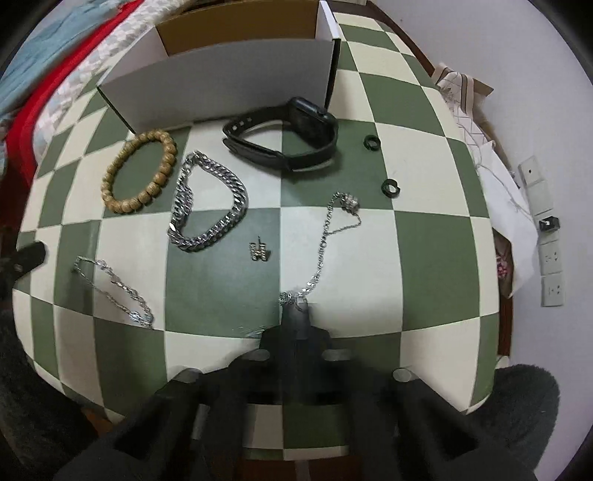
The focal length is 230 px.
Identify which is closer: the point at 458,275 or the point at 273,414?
the point at 273,414

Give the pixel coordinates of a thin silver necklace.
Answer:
[320,256]

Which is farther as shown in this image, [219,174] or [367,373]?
[219,174]

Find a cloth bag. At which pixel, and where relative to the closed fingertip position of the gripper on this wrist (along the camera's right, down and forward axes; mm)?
(464, 114), offset (567, -495, 369)

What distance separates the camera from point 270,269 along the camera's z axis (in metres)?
0.14

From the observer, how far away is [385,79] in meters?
0.18

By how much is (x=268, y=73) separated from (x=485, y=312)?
243 millimetres

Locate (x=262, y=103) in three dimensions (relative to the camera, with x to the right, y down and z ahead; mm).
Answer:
(-26, -116, 150)

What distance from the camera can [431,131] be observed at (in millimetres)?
163

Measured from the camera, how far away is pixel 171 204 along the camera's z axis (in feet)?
0.47

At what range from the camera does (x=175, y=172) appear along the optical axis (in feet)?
0.48

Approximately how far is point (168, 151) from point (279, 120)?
0.294 feet

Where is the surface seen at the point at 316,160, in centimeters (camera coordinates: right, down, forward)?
(1.4, -5.8, 13.6)

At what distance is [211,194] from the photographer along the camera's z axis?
143mm

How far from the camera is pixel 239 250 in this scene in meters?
0.14

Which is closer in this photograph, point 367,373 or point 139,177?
point 367,373

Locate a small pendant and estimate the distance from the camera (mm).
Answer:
(259, 252), 136 mm

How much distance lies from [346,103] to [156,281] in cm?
20.5

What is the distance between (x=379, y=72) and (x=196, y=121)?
19.6 cm

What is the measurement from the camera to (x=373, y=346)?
0.13 m
